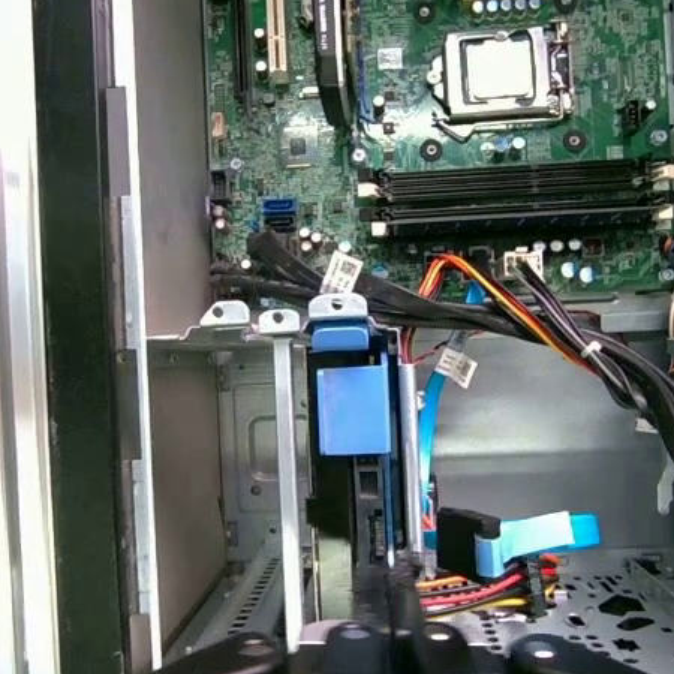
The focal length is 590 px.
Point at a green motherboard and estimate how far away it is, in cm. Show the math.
Pixel: (276, 149)
Edge pixels: (210, 144), (671, 144)
Span in pixels = 671 - 210 = 461 px
Real span ≈ 24.4 cm
Distance from the camera = focal length * real span / span in pixels = 590 * 24.4 / 461 = 31.2 cm
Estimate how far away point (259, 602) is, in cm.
25.3
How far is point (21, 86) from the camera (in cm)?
34.8
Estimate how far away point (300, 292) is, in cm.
25.9
